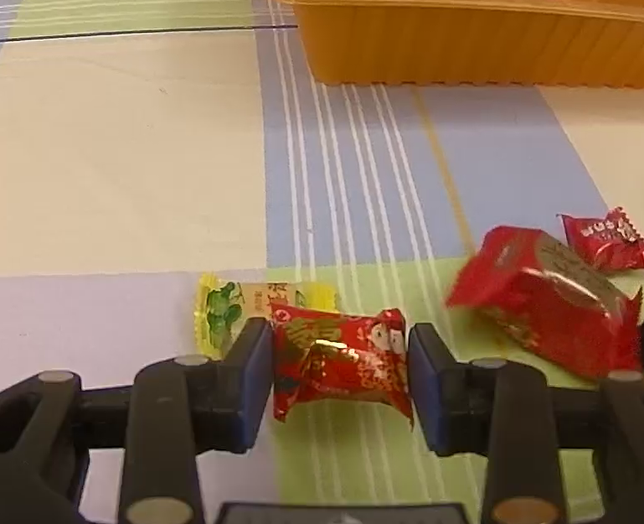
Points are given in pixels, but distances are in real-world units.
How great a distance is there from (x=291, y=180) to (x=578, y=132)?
0.15 metres

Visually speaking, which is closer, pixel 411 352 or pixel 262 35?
pixel 411 352

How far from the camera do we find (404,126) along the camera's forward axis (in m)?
0.28

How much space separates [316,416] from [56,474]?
11.3 cm

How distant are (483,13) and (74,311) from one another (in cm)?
20.7

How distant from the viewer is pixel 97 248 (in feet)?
0.72

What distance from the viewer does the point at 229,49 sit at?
313mm

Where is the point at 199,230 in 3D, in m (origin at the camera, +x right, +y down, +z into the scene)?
(-0.046, -0.011, 0.230)

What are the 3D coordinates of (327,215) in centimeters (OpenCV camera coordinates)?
(0.2, -1.8, 24.0)

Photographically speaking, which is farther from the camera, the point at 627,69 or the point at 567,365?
the point at 627,69

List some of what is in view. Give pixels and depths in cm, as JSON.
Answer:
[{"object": "red candy", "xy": [342, 361], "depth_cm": 14.7}]

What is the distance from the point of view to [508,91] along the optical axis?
0.999 ft

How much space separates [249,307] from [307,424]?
0.132 feet

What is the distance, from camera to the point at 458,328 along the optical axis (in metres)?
0.21

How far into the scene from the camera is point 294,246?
0.747 feet

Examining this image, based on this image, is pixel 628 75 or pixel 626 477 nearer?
pixel 626 477

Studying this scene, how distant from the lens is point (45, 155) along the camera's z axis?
250mm

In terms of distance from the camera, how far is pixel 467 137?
27.7 cm
